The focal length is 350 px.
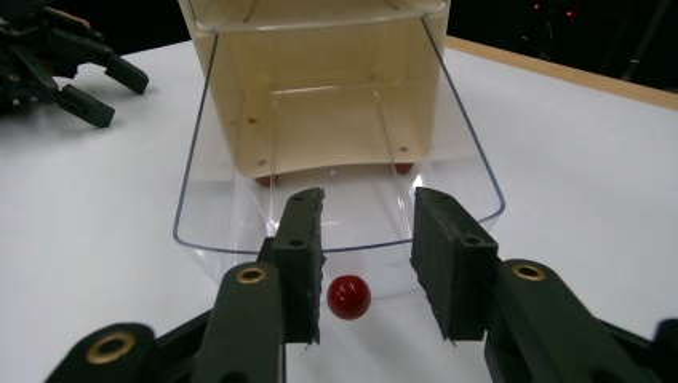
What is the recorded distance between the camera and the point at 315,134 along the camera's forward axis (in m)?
0.24

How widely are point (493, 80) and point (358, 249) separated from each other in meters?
0.30

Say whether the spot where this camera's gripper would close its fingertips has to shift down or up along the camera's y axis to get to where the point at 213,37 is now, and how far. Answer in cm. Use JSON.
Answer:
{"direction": "up", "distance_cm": 8.4}

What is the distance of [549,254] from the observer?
0.18 m

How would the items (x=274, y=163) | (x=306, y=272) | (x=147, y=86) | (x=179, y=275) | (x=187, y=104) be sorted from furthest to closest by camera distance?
(x=147, y=86) > (x=187, y=104) > (x=274, y=163) > (x=179, y=275) > (x=306, y=272)

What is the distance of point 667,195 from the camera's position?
212mm

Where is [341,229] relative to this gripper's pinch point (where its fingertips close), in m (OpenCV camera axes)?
(-0.007, 0.016, 0.092)

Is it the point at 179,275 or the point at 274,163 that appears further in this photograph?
the point at 274,163

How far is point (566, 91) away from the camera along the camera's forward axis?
32.4 centimetres

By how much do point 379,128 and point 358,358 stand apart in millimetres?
154

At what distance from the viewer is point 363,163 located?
22.6 centimetres

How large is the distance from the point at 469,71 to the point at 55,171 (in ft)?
1.29

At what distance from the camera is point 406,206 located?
216mm

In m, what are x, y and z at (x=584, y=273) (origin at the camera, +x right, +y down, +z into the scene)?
(0.123, 0.041, 0.172)

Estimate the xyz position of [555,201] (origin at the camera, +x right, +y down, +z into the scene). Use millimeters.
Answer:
(134, 7, 213)

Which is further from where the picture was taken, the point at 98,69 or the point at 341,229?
the point at 98,69

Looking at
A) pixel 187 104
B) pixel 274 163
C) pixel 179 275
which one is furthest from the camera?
pixel 187 104

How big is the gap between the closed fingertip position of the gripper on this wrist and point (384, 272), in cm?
5.0

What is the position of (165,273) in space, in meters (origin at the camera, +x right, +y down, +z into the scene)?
(-0.093, 0.045, 0.187)

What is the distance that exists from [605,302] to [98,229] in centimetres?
28.1

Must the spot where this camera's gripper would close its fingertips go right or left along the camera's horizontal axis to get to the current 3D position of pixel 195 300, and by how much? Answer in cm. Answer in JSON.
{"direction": "left", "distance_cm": 8.0}

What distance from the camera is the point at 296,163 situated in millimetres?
227

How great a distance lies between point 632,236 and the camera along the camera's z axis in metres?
0.19

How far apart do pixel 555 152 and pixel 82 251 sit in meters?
0.32

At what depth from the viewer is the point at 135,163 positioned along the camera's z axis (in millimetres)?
271

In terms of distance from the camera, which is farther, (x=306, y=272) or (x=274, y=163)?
(x=274, y=163)

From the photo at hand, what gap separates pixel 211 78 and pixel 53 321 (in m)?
0.14
